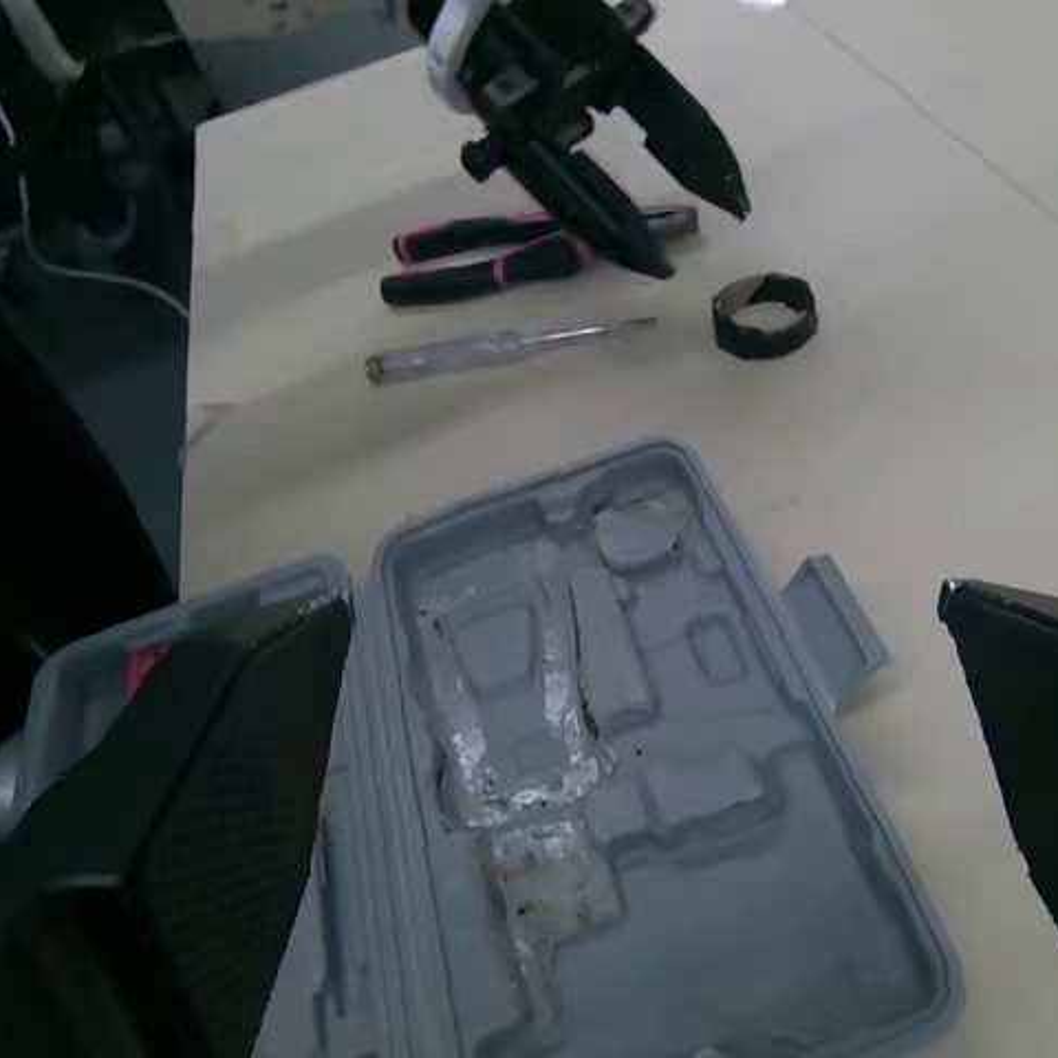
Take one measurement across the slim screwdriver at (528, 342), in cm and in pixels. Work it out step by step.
Actual size ≈ 14.3 cm
Endpoints: (364, 371), (655, 320)
Apparent size = √((655 - 364)² + (371 - 320)²) = 295 px
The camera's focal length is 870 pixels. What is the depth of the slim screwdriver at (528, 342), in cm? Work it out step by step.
Depth = focal length · actual size / apparent size = 870 · 14.3 / 295 = 42.2 cm
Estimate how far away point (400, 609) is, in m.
0.33
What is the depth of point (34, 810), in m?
0.06
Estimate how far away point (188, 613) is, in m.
0.33
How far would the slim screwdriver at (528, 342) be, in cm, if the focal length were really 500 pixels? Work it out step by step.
Depth = focal length · actual size / apparent size = 500 · 14.3 / 295 = 24.2 cm
